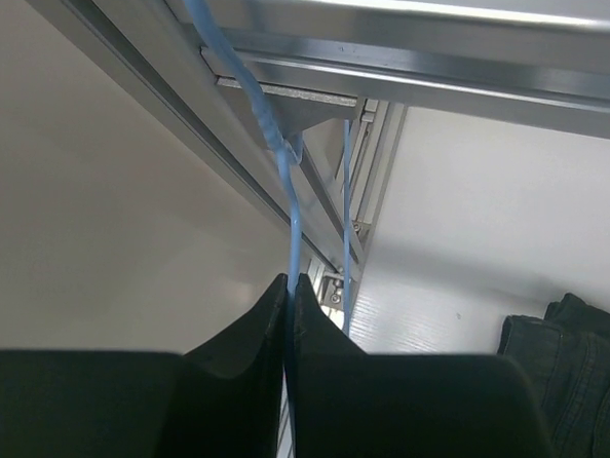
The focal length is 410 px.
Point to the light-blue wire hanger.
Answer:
(289,190)

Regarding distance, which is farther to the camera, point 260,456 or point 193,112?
point 193,112

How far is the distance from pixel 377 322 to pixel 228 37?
0.487m

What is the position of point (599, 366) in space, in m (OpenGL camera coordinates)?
(0.316, -0.147, -0.424)

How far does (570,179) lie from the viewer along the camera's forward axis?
1.750 ft

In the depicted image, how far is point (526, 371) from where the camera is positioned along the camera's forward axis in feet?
1.435

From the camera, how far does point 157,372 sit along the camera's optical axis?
0.109ft

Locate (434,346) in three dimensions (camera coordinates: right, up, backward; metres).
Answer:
(0.168, -0.152, -0.515)

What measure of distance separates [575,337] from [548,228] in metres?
0.148

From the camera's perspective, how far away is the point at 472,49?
76 mm

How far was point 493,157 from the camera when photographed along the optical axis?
1.841 feet

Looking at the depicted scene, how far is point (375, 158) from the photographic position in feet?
1.843

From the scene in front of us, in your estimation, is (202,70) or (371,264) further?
(371,264)

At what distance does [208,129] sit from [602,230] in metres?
0.550

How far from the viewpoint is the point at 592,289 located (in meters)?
0.495

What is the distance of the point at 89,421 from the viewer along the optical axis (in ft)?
0.100

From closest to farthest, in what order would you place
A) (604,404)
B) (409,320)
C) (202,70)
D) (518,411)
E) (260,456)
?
(518,411) < (260,456) < (202,70) < (604,404) < (409,320)

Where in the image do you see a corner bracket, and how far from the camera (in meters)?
(318,108), 0.110 meters
